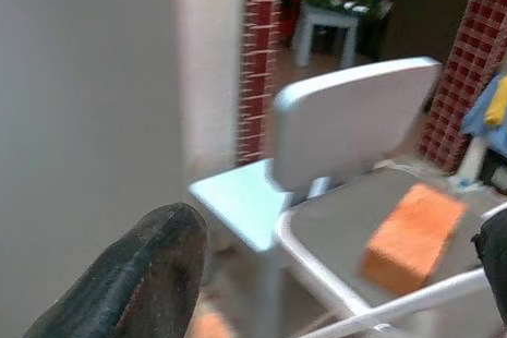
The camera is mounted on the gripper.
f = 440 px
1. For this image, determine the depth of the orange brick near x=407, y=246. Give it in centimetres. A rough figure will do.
Approximately 64 cm
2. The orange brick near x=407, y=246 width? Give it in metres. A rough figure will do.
Approximately 0.10 m
